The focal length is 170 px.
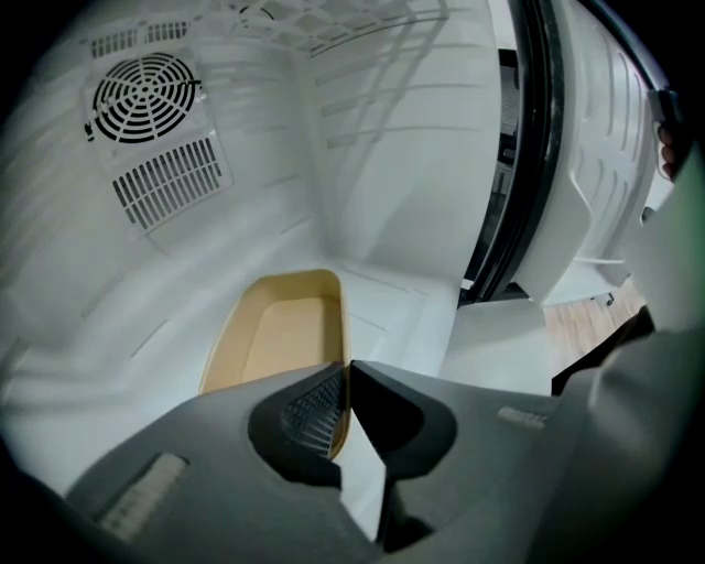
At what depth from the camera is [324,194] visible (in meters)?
0.23

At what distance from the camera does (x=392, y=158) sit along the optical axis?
0.498 ft

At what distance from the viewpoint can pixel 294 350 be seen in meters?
0.15

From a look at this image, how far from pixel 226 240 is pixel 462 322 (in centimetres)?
31.8

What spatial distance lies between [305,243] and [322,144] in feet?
0.45

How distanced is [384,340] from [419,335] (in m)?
0.04

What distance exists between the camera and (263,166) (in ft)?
0.47

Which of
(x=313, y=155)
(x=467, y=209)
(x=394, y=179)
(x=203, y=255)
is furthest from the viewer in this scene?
(x=313, y=155)

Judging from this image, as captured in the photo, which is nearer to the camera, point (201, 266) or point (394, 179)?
point (201, 266)

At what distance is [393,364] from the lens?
0.14 metres

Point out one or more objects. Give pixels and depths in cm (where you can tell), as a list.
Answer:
- fan vent (143, 99)
- shallow tan container (281, 342): 15.5 cm

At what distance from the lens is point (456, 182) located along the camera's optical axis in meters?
0.14

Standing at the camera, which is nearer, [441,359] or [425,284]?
[441,359]

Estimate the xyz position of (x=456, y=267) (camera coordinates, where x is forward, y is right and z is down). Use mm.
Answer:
(191, 133, -17)

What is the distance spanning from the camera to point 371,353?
0.15 meters

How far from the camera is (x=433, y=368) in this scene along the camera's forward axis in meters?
0.14

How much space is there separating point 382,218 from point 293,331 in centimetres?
17.0

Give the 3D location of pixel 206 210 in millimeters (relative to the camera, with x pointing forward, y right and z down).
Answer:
(115, -131, -63)
